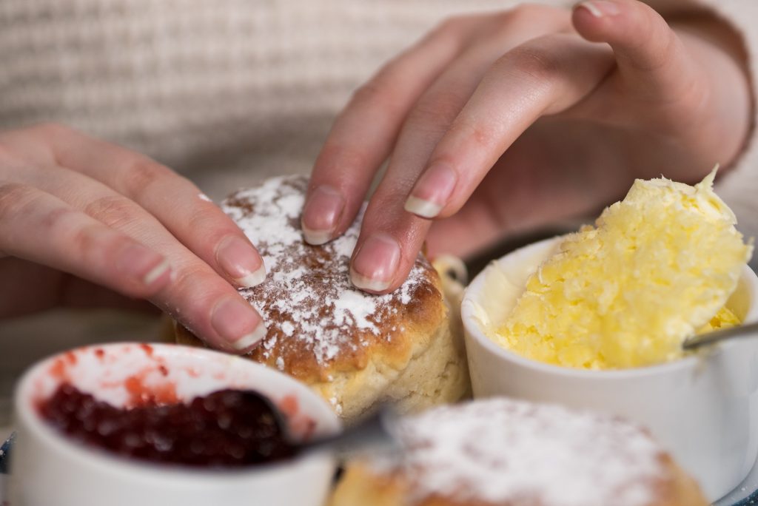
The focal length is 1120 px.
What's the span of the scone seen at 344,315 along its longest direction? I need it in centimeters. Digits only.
7.1

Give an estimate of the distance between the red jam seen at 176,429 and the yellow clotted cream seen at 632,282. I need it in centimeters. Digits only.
10.6

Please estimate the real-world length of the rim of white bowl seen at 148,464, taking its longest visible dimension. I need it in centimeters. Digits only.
5.8

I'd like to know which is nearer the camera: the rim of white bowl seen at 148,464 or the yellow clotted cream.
rim of white bowl

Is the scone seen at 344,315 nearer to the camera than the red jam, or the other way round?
red jam

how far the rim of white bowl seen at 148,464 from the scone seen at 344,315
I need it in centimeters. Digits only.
7.2

